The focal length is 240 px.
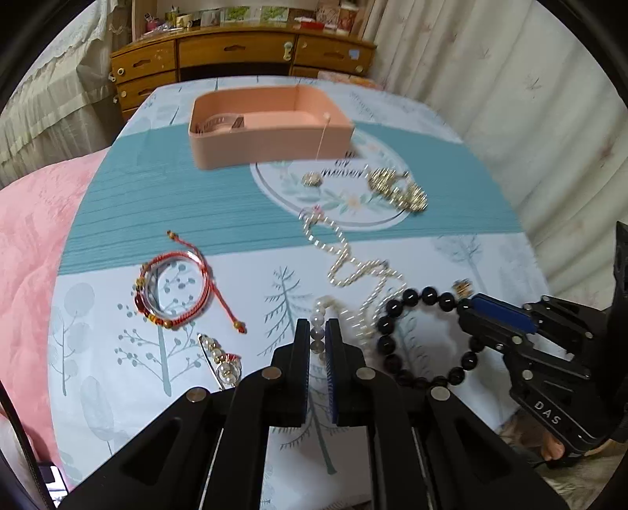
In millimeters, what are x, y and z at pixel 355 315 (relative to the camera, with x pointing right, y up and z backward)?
(34, -38, -185)

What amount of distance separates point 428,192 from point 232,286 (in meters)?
0.26

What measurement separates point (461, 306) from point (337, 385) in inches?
4.98

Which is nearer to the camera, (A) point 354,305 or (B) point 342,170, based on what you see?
(A) point 354,305

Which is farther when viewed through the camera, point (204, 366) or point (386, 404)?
point (204, 366)

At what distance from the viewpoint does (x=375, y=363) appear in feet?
0.55

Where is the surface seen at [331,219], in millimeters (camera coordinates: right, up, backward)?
(18, 44, -225)

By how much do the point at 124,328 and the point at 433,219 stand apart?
0.33 metres

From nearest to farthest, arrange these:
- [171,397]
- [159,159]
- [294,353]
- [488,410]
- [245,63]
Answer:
1. [294,353]
2. [171,397]
3. [488,410]
4. [159,159]
5. [245,63]

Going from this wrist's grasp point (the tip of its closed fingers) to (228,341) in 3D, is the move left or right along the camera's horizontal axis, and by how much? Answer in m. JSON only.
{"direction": "left", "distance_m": 0.059}

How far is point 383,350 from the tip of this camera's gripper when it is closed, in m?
0.07

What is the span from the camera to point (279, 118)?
296 mm

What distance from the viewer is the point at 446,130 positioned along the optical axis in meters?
0.42

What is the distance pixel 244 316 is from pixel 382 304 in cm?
11.0

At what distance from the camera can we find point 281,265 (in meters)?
0.19

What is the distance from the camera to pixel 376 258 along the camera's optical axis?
213 millimetres

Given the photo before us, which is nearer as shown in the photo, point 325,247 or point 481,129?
point 325,247

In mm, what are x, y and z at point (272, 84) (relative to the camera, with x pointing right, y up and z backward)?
(-78, 355, -368)

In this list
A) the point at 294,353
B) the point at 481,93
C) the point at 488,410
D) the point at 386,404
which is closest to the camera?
the point at 386,404

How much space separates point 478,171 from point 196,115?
1.581 feet

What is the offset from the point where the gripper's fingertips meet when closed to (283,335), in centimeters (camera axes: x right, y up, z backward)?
(-2.1, -1.5, -3.8)

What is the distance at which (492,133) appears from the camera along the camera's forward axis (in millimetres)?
372

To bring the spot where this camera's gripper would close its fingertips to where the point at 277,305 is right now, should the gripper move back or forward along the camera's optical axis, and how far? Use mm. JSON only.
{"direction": "forward", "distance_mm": 46}

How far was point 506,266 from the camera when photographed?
251 millimetres

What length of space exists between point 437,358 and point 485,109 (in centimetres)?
55.5

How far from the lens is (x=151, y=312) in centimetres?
14.7

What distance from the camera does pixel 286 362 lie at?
0.298ft
